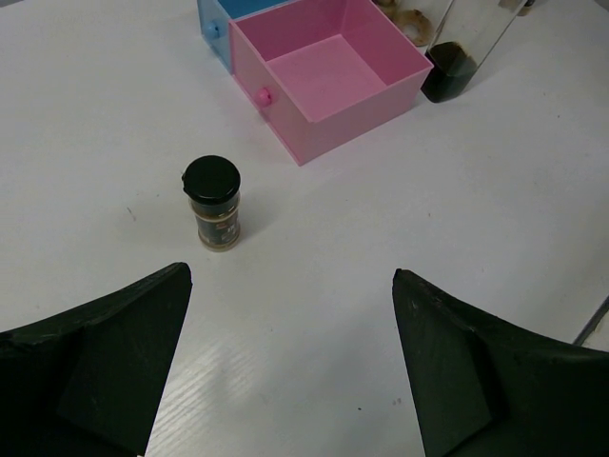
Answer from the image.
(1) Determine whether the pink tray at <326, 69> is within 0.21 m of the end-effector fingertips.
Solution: No.
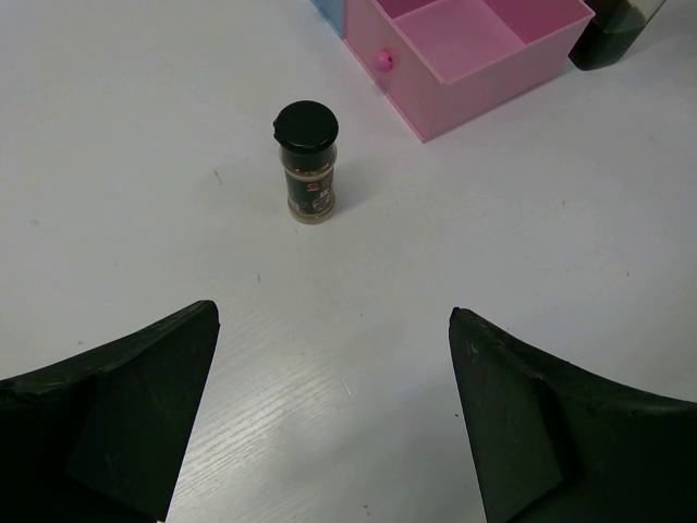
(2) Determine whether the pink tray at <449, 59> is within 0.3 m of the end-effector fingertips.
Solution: No.
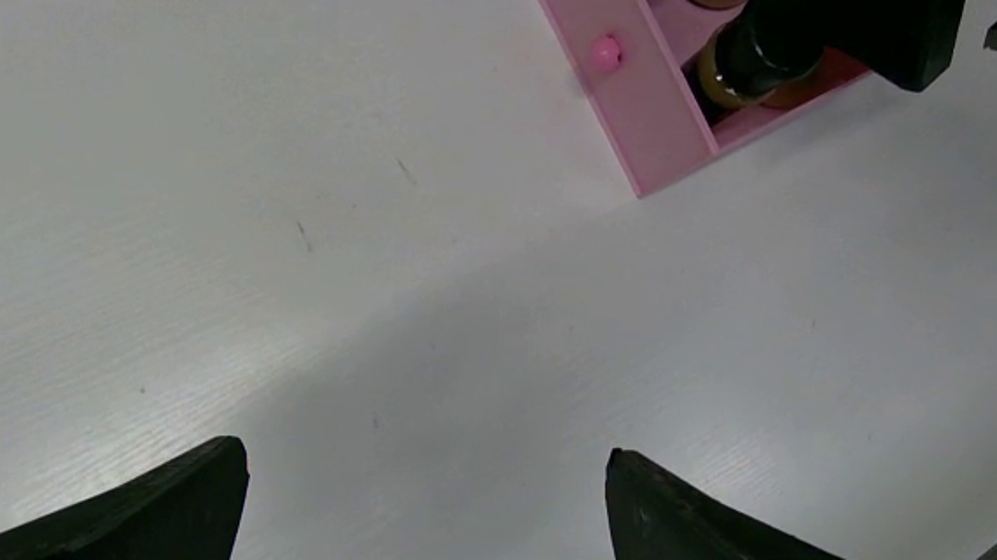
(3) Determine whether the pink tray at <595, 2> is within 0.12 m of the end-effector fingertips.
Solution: No.
